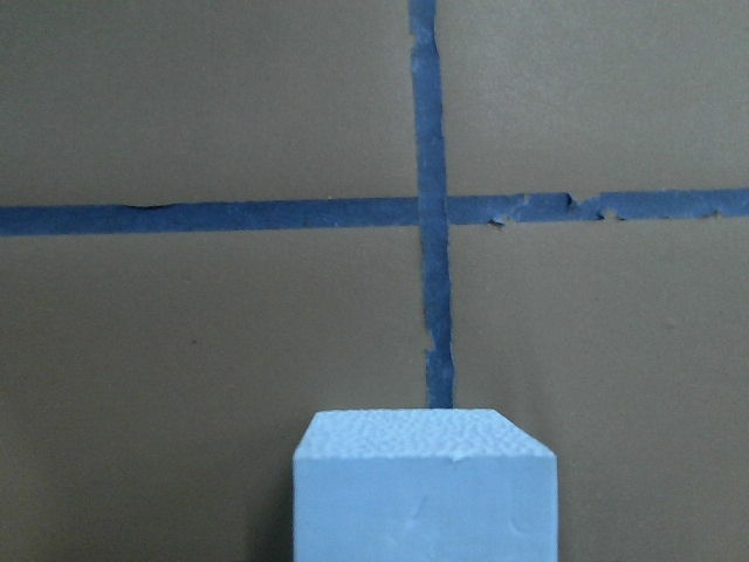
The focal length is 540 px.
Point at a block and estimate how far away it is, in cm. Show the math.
Location: (396, 485)
Endpoints: (294, 485), (556, 485)
Size in the image = 556 - 294 = 262 px
Actual size ≈ 6.1 cm
Depth = focal length × actual size / size in the image = 540 × 6.1 / 262 = 12.6 cm
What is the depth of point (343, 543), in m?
0.121
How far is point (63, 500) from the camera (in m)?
0.176
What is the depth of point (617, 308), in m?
0.185
